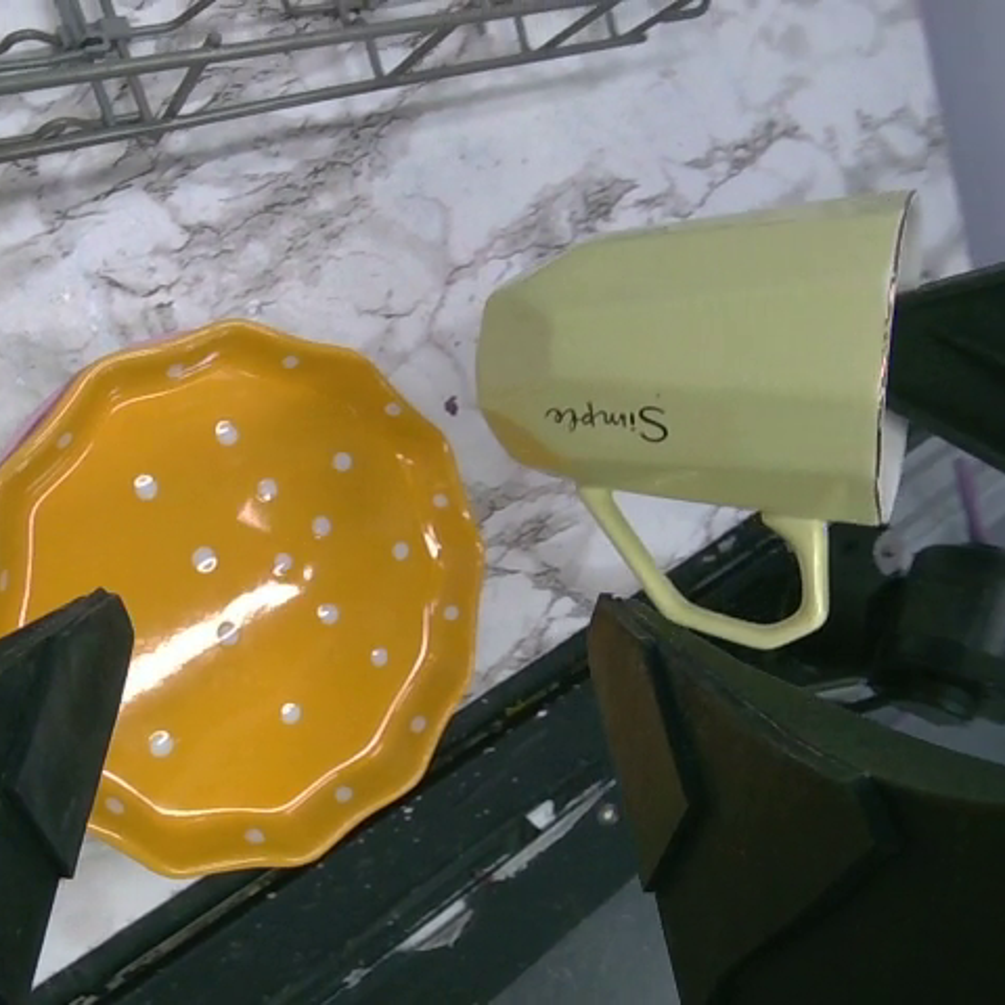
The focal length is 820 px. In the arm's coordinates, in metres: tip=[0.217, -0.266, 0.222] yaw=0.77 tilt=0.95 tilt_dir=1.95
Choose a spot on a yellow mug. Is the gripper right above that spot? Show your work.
Yellow mug: at (696, 361)
Where the gripper would land: (166, 559)
Error right in the picture ≈ 0.093 m
Error up in the picture ≈ 0.054 m
Picture right, in the arm's axes = (cos(yaw), sin(yaw)) = (cos(0.77), sin(0.77)) = (0.718, 0.696)
Picture up, in the arm's axes = (-sin(yaw), cos(yaw)) = (-0.696, 0.718)
Move = error right × picture right + error up × picture up = 0.093 × (0.718, 0.696) + 0.054 × (-0.696, 0.718) = (0.029, 0.103) m
Goal = tip + move = (0.217, -0.266) + (0.029, 0.103) = (0.246, -0.163) m
Distance to move = √(0.029² + 0.103²) = 0.107 m
Lined up (within 0.02 m)? 0.107 ≥ 0.02, so no
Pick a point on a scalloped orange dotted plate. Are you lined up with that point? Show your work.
Scalloped orange dotted plate: at (231, 476)
Where the gripper would land: (166, 559)
Error right in the picture ≈ 0.024 m
Error up in the picture ≈ 0.029 m
Picture right, in the arm's axes = (cos(yaw), sin(yaw)) = (cos(0.77), sin(0.77)) = (0.718, 0.696)
Picture up, in the arm's axes = (-sin(yaw), cos(yaw)) = (-0.696, 0.718)
Move = error right × picture right + error up × picture up = 0.024 × (0.718, 0.696) + 0.029 × (-0.696, 0.718) = (-0.003, 0.038) m
Goal = tip + move = (0.217, -0.266) + (-0.003, 0.038) = (0.214, -0.228) m
Distance to move = √((-0.003)² + 0.038²) = 0.038 m
Lined up (within 0.02 m)? 0.038 ≥ 0.02, so no
